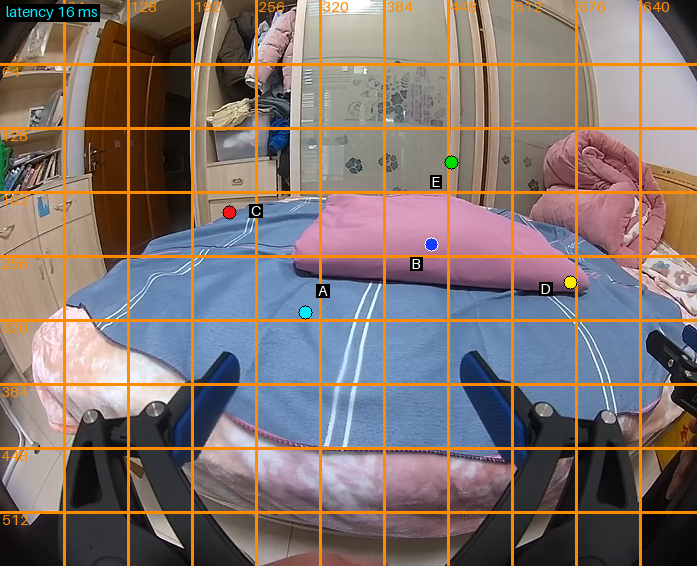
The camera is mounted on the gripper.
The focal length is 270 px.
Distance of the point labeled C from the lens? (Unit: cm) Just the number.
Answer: 138.6
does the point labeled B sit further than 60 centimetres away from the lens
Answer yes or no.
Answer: No
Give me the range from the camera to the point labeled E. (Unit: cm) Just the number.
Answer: 116.4
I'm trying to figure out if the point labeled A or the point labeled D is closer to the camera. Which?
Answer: point labeled A
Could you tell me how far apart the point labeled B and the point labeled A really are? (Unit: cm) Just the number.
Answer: 20.6
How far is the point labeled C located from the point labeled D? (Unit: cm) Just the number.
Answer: 153.3
